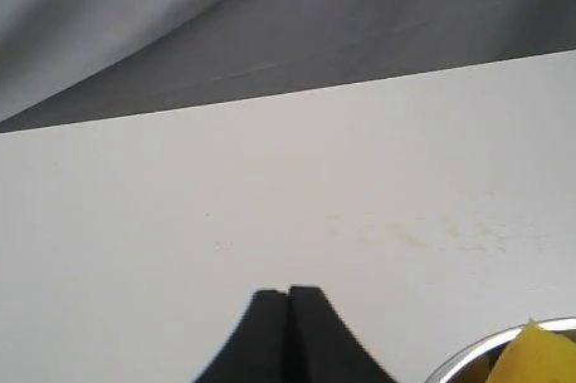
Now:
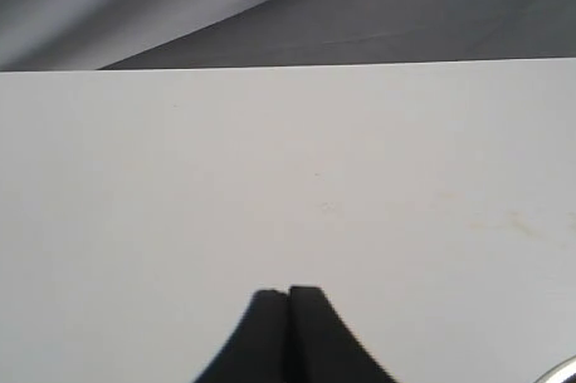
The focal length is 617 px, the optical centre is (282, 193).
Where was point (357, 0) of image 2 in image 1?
[235, 37]
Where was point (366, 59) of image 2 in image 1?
[253, 92]
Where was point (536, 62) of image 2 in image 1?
[402, 79]
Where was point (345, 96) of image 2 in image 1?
[228, 132]
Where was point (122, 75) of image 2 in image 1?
[1, 140]
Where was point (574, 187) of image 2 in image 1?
[445, 193]
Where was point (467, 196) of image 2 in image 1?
[351, 215]
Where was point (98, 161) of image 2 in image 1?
out of view
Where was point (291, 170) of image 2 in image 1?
[180, 213]
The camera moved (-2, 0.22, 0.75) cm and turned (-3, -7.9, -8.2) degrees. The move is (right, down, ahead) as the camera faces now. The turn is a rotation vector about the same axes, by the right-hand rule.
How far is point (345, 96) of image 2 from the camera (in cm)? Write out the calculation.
Match in image 1: (228, 132)
Lens distortion: small
Without the rotation = (228, 132) rotated by (3, 7.9, 8.2) degrees = (325, 98)
Shift in x = 325 - 345 = -20 px
Pixels from centre = 325 - 282 = 43 px
Depth = (focal length * move right - pixels from centre * move ahead) / shift = (617 * (-2) - 43 * 0.75) / (-20) = (-1234 - 32.25) / (-20) = -1266.25 / (-20) = 63.3 cm
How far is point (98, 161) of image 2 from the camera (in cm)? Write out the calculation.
Match in image 1: out of view, so can't triangulate
Estimated depth: about 52.5 cm
